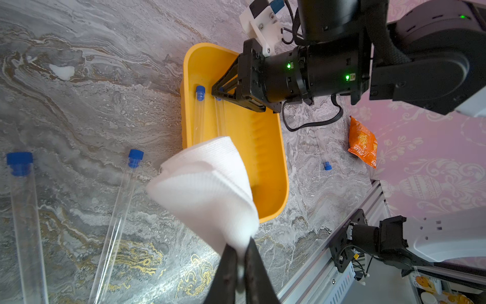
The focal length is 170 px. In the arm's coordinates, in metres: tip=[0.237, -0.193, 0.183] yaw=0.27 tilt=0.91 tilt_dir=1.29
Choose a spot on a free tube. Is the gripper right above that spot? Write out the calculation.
Free tube: pixel (199, 115)
Spot straight below the gripper: (169, 218)
Offset right in the picture ≈ 0.027 m
Offset up in the picture ≈ 0.145 m
Picture right, in the arm's axes = (cos(yaw), sin(yaw)) = (cos(0.27), sin(0.27)) = (0.964, 0.267)
Picture up, in the arm's axes = (-sin(yaw), cos(yaw)) = (-0.267, 0.964)
Move = offset right × picture right + offset up × picture up = 0.027 × (0.964, 0.267) + 0.145 × (-0.267, 0.964) = (-0.013, 0.147) m
Goal = tip + move = (0.237, -0.193) + (-0.013, 0.147) = (0.224, -0.046) m
Distance to move = √((-0.013)² + 0.147²) = 0.148 m
Lined up (within 0.02 m)? 0.148 ≥ 0.02, so no
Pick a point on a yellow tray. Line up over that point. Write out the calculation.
Yellow tray: pixel (262, 157)
Spot straight below the gripper: (169, 218)
Offset right in the picture ≈ 0.152 m
Offset up in the picture ≈ 0.095 m
Picture right, in the arm's axes = (cos(yaw), sin(yaw)) = (cos(0.27), sin(0.27)) = (0.964, 0.267)
Picture up, in the arm's axes = (-sin(yaw), cos(yaw)) = (-0.267, 0.964)
Move = offset right × picture right + offset up × picture up = 0.152 × (0.964, 0.267) + 0.095 × (-0.267, 0.964) = (0.121, 0.132) m
Goal = tip + move = (0.237, -0.193) + (0.121, 0.132) = (0.358, -0.061) m
Distance to move = √(0.121² + 0.132²) = 0.179 m
Lined up to begin with (within 0.02 m)? 0.179 ≥ 0.02, so no
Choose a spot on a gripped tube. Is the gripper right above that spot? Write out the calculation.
Gripped tube: pixel (220, 118)
Spot straight below the gripper: (169, 218)
Offset right in the picture ≈ 0.070 m
Offset up in the picture ≈ 0.156 m
Picture right, in the arm's axes = (cos(yaw), sin(yaw)) = (cos(0.27), sin(0.27)) = (0.964, 0.267)
Picture up, in the arm's axes = (-sin(yaw), cos(yaw)) = (-0.267, 0.964)
Move = offset right × picture right + offset up × picture up = 0.070 × (0.964, 0.267) + 0.156 × (-0.267, 0.964) = (0.026, 0.169) m
Goal = tip + move = (0.237, -0.193) + (0.026, 0.169) = (0.263, -0.024) m
Distance to move = √(0.026² + 0.169²) = 0.171 m
Lined up (within 0.02 m)? 0.171 ≥ 0.02, so no
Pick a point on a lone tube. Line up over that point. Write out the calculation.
Lone tube: pixel (322, 150)
Spot straight below the gripper: (169, 218)
Offset right in the picture ≈ 0.386 m
Offset up in the picture ≈ 0.147 m
Picture right, in the arm's axes = (cos(yaw), sin(yaw)) = (cos(0.27), sin(0.27)) = (0.964, 0.267)
Picture up, in the arm's axes = (-sin(yaw), cos(yaw)) = (-0.267, 0.964)
Move = offset right × picture right + offset up × picture up = 0.386 × (0.964, 0.267) + 0.147 × (-0.267, 0.964) = (0.333, 0.245) m
Goal = tip + move = (0.237, -0.193) + (0.333, 0.245) = (0.570, 0.052) m
Distance to move = √(0.333² + 0.245²) = 0.413 m
Lined up to begin with (within 0.02 m)? 0.413 ≥ 0.02, so no
